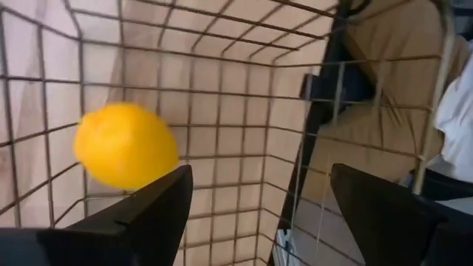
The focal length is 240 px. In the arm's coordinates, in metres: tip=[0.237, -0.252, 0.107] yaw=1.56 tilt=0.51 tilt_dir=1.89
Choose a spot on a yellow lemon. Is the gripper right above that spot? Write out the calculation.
Yellow lemon: pixel (126, 145)
Where the gripper would land: (189, 135)
Offset right in the picture ≈ -0.052 m
Offset up in the picture ≈ 0.007 m, after correcting for the viewing angle (in raw pixels, the point is below the landing spot)
Picture right, in the arm's axes = (cos(yaw), sin(yaw)) = (cos(1.56), sin(1.56)) = (0.011, 1.000)
Picture up, in the arm's axes = (-sin(yaw), cos(yaw)) = (-1.000, 0.011)
Move = offset right * picture right + offset up * picture up = -0.052 * (0.011, 1.000) + 0.007 * (-1.000, 0.011) = (-0.008, -0.052) m
Target = tip + move = (0.237, -0.252) + (-0.008, -0.052) = (0.229, -0.304) m
Length of the move = sqrt((-0.008)^2 + (-0.052)^2) = 0.053 m
Lined up (within 0.02 m)? 0.053 >= 0.02, so no
